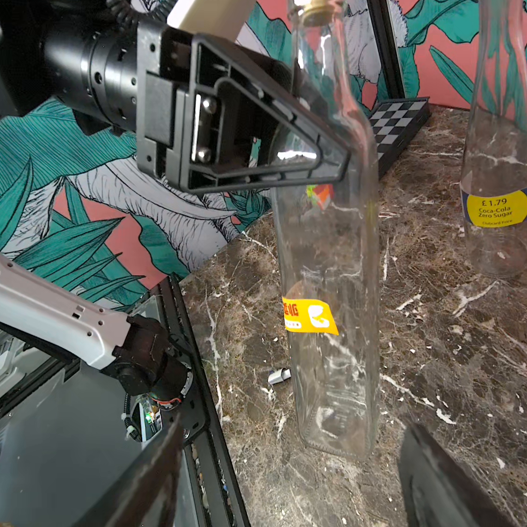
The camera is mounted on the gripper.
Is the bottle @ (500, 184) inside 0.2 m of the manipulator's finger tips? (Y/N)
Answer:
N
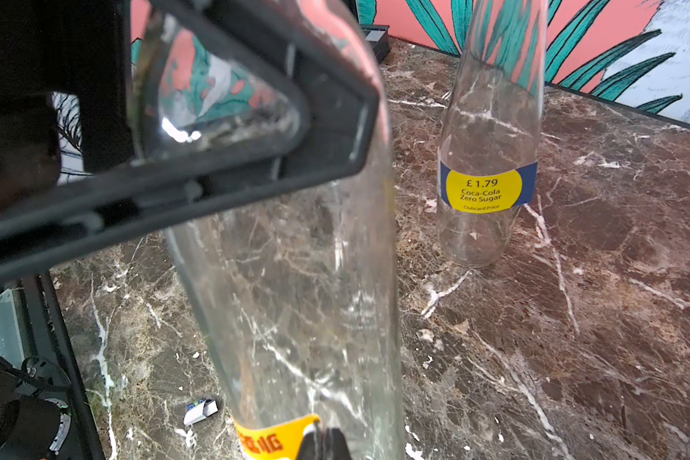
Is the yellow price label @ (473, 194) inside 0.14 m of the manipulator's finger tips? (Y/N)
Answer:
N
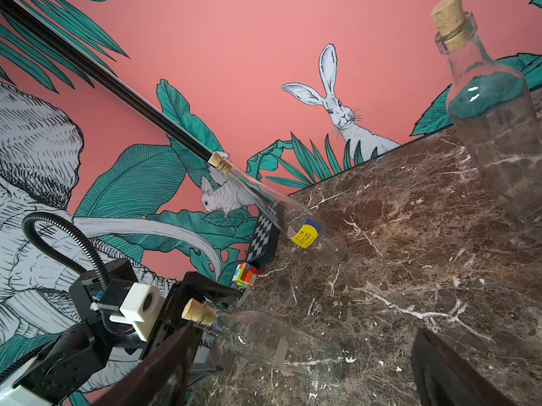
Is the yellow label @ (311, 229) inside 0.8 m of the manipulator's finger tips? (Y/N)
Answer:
Y
